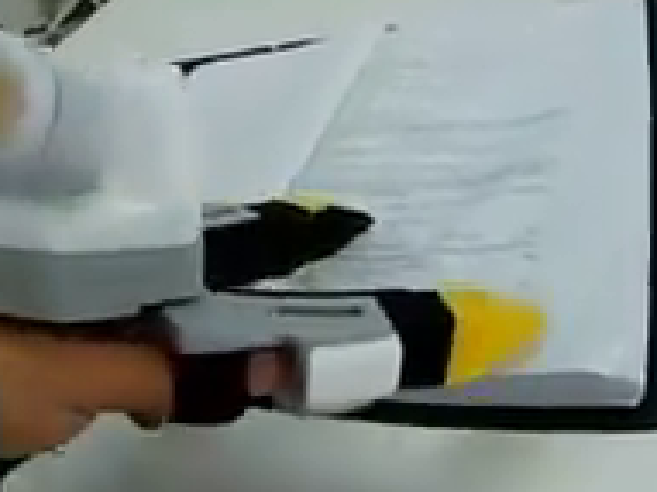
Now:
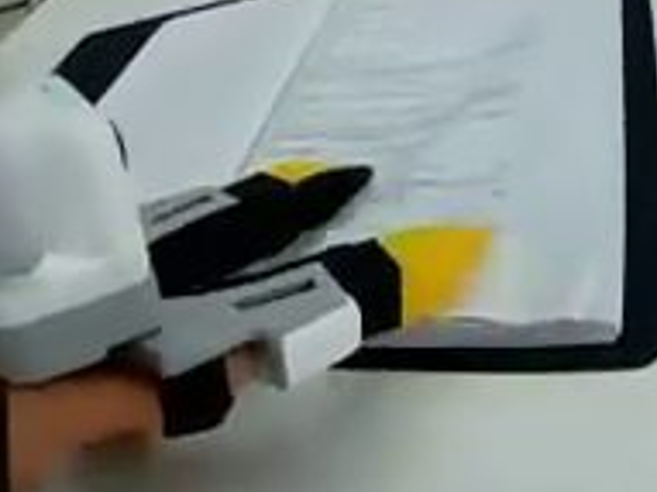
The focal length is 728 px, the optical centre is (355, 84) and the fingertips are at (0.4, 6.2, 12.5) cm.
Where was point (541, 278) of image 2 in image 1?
[572, 344]
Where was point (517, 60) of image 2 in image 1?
[548, 130]
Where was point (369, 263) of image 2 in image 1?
[418, 307]
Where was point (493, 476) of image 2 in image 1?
out of view
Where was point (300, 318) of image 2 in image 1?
[335, 337]
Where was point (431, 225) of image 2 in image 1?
[466, 286]
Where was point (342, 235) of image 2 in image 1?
[382, 282]
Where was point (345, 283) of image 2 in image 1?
[392, 318]
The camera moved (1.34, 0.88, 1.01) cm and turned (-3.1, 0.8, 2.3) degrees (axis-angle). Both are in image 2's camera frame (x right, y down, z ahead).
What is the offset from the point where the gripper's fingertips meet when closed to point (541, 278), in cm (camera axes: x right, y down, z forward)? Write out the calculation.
Same point in image 1: (572, 344)
Lens distortion: too large to triangulate
Estimated depth ≈ 23.6 cm
Right of the camera ≈ 6.3 cm
Down from the camera ≈ 6.6 cm
From the fingertips = (right, down, depth) − fingertips = (6.3, 6.6, 23.6) − (0.4, 6.2, 12.5) = (5.9, 0.4, 11.1) cm
Between the fingers? no
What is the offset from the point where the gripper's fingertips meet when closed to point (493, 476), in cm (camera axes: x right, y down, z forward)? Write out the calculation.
Same point in image 1: out of view, so can't triangulate
Estimated depth ≈ 19.5 cm
Right of the camera ≈ 4.2 cm
Down from the camera ≈ 11.9 cm
From the fingertips = (right, down, depth) − fingertips = (4.2, 11.9, 19.5) − (0.4, 6.2, 12.5) = (3.8, 5.7, 7.0) cm
Between the fingers? no
